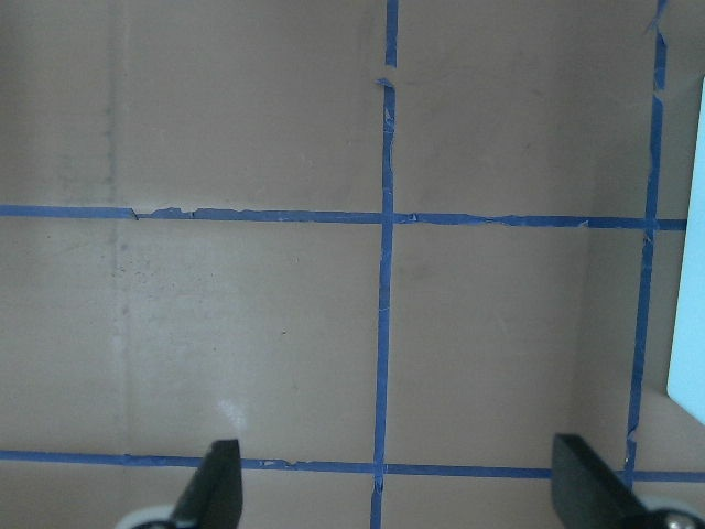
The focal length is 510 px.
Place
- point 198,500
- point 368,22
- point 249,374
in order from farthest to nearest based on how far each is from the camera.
point 249,374 > point 368,22 > point 198,500

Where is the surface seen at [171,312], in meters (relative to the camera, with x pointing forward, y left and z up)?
(0.480, 0.177, -0.049)

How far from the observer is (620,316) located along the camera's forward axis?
0.47 m

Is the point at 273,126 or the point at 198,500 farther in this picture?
the point at 273,126

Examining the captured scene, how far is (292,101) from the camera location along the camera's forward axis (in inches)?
17.97

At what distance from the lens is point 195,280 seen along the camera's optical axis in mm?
476

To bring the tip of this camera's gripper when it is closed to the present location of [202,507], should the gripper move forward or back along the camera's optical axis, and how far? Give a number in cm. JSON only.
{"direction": "back", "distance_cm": 4.8}

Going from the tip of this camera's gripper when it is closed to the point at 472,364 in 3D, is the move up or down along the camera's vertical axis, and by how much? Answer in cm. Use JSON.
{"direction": "down", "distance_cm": 3.7}

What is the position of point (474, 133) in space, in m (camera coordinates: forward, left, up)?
(0.455, -0.103, 0.114)

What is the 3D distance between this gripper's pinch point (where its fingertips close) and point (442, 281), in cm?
32.0

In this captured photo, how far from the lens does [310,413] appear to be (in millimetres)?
487

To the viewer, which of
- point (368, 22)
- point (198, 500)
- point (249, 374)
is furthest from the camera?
point (249, 374)

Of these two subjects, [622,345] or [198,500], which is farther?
[622,345]

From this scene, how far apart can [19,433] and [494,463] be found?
0.47 m

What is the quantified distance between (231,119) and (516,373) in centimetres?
35.1

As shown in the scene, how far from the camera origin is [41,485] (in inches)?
19.82

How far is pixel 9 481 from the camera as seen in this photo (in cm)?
50.4

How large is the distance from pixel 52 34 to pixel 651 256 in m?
0.58

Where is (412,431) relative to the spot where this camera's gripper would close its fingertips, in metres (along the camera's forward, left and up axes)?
(0.326, -0.040, -0.103)

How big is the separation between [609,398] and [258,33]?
1.524 feet

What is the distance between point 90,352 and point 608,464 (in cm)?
50.6

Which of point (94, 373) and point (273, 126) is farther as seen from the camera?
point (94, 373)

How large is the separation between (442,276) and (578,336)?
139 mm

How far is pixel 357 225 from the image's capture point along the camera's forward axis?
1.531 feet

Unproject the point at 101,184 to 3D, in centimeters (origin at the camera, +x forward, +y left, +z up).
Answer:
(46.9, 23.7, 7.0)

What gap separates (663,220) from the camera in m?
0.46

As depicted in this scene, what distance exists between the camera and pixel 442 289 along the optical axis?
47.1 cm
